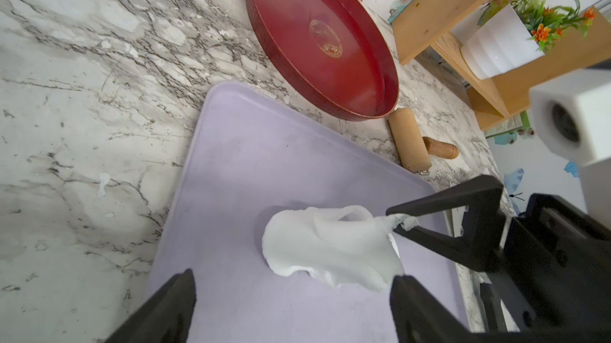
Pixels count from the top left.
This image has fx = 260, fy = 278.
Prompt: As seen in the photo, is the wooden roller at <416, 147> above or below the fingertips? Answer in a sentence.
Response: In the photo, the wooden roller at <416, 147> is above the fingertips.

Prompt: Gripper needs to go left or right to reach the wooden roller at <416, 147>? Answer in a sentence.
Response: In the photo, the wooden roller at <416, 147> is found to the right of the gripper.

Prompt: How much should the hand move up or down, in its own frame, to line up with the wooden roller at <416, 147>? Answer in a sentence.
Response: The up/down offset of the wooden roller at <416, 147> from the tool axis, in the gripper's frame, is 94 mm down.

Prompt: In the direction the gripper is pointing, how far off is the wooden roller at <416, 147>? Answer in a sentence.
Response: The forward distance from the fingertips along the approach axis to the wooden roller at <416, 147> is 279 mm.

